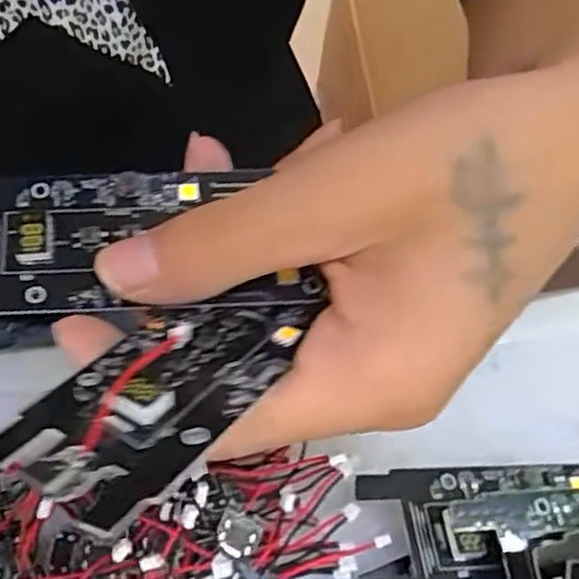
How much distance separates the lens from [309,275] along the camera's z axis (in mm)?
182

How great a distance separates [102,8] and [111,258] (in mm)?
165

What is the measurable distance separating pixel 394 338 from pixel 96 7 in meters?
0.21

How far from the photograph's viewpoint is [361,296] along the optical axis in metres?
0.16

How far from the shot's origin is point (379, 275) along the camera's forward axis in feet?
0.53

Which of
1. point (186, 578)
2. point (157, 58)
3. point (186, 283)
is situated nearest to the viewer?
point (186, 283)

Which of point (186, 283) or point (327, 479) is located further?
point (327, 479)

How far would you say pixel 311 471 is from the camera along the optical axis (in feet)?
0.71

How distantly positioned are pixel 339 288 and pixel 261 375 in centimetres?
2.7

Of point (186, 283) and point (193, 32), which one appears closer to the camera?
point (186, 283)

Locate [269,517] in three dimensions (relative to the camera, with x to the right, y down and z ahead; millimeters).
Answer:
(-7, 67, 213)

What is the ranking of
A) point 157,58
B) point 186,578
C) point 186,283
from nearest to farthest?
1. point 186,283
2. point 186,578
3. point 157,58

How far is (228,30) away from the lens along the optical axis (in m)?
0.31

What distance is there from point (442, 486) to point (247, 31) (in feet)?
0.66

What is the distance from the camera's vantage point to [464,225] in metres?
0.16

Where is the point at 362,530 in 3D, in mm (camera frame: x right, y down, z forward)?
(20, 69, 213)

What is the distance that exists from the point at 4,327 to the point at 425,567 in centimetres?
31.0

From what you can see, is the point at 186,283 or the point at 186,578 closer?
the point at 186,283

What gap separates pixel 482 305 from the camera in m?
0.16

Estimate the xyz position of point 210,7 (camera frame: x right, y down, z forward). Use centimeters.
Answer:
(-3.6, -12.6, 30.7)

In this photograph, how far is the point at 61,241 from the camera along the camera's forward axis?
0.578 ft

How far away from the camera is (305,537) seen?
0.21 meters
